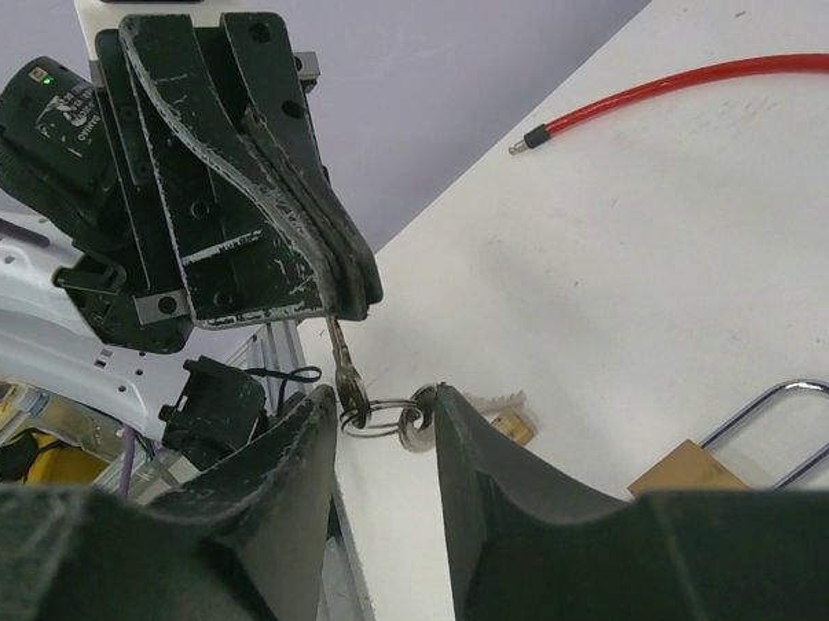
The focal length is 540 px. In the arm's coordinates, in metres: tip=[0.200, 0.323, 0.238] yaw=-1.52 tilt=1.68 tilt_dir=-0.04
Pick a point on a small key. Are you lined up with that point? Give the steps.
Small key: pixel (348, 381)
Spot straight below the gripper: (385, 396)
Offset right in the picture ≈ -0.003 m
Offset up in the picture ≈ -0.001 m
Picture right, in the arm's axes = (cos(yaw), sin(yaw)) = (cos(-1.52), sin(-1.52)) = (0.051, -0.999)
Picture up, in the arm's axes = (-sin(yaw), cos(yaw)) = (0.999, 0.051)
Move = offset right · picture right + offset up · picture up = -0.003 · (0.051, -0.999) + (-0.001) · (0.999, 0.051) = (-0.001, 0.003) m
Goal = tip + move = (0.200, 0.323) + (-0.001, 0.003) = (0.199, 0.326) m
Length of the move = √((-0.001)² + 0.003²) = 0.003 m
Lined up (within 0.02 m)? 0.003 < 0.02, so yes
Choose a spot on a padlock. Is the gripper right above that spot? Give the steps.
Padlock: pixel (686, 467)
Spot straight below the gripper: (385, 396)
Offset right in the picture ≈ 0.043 m
Offset up in the picture ≈ 0.066 m, after correcting for the viewing angle (in raw pixels, the point is below the landing spot)
Picture right, in the arm's axes = (cos(yaw), sin(yaw)) = (cos(-1.52), sin(-1.52)) = (0.051, -0.999)
Picture up, in the arm's axes = (-sin(yaw), cos(yaw)) = (0.999, 0.051)
Move = offset right · picture right + offset up · picture up = 0.043 · (0.051, -0.999) + 0.066 · (0.999, 0.051) = (0.068, -0.040) m
Goal = tip + move = (0.200, 0.323) + (0.068, -0.040) = (0.268, 0.283) m
Length of the move = √(0.068² + (-0.040)²) = 0.079 m
Lined up (within 0.02 m)? 0.079 ≥ 0.02, so no
